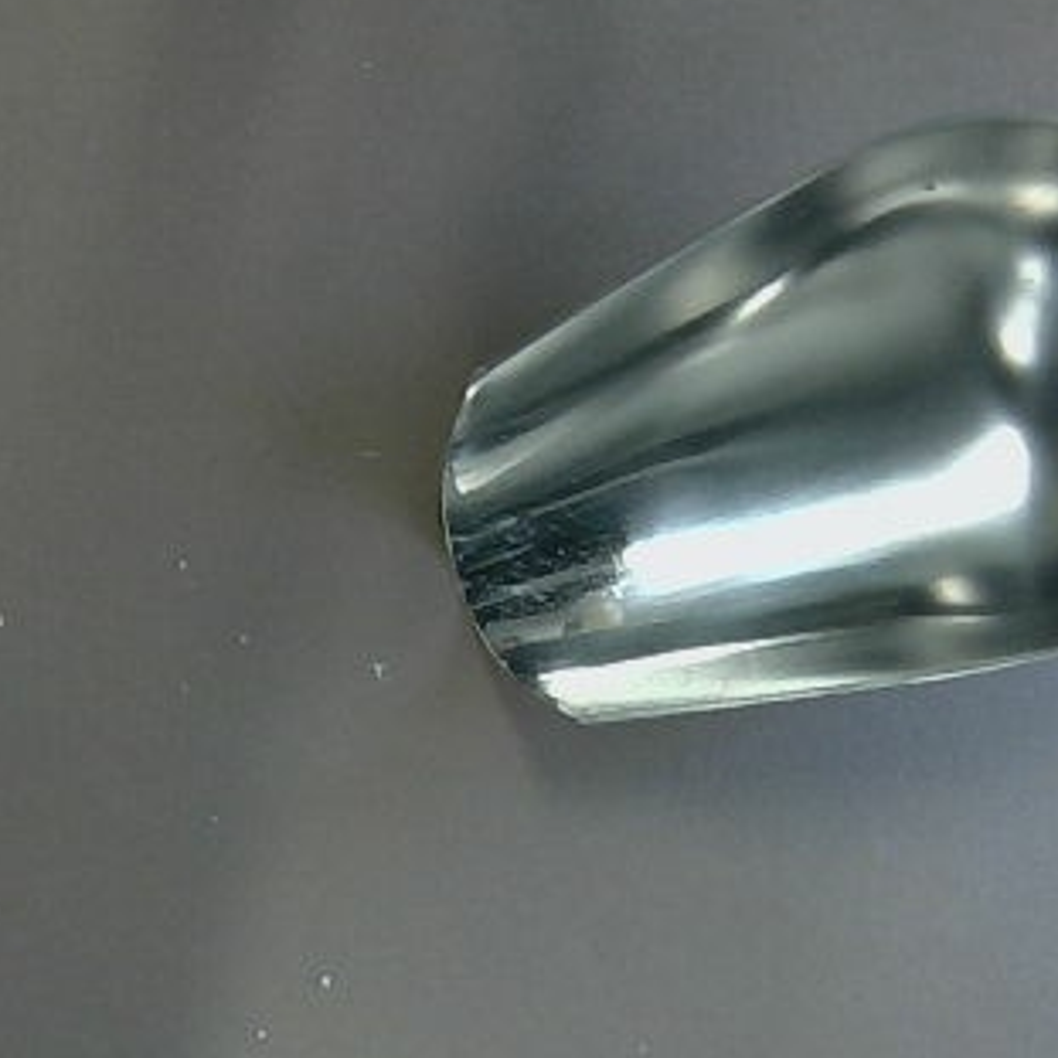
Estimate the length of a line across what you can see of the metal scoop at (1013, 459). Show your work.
Physical size ≈ 9.7 cm
Edge pixels: (965, 125), (1041, 654)
Apparent size = √((1041 - 965)² + (654 - 125)²) = 534 px
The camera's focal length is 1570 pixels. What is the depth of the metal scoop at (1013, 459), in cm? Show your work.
Distance from the camera = focal length · physical size / apparent size = 1570 · 9.7 / 534 = 28.5 cm
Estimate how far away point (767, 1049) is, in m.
0.32
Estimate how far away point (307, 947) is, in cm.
31.6
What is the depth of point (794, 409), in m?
0.29
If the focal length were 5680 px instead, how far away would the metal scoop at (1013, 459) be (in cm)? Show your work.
Distance from the camera = focal length · physical size / apparent size = 5680 · 9.7 / 534 = 103.2 cm
